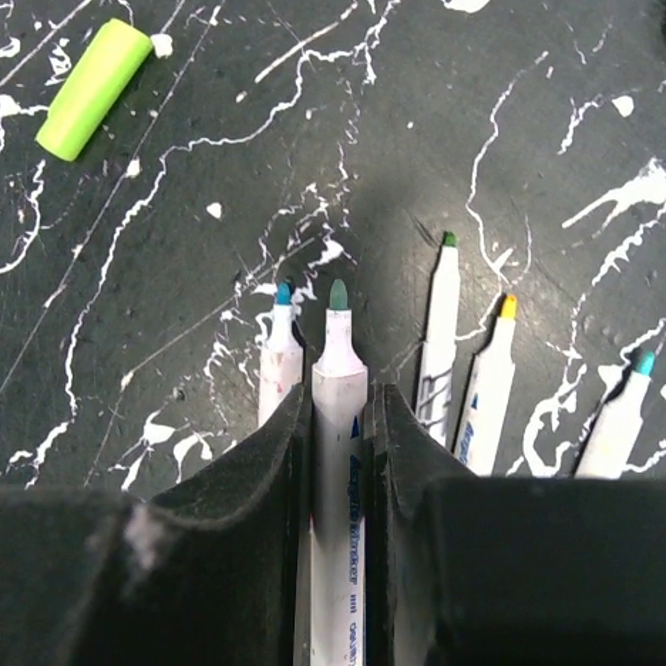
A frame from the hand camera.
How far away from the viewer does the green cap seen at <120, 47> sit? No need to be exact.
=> roughly 0.15m
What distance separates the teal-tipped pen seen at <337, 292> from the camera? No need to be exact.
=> roughly 0.15m
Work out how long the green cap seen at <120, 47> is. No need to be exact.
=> roughly 0.04m
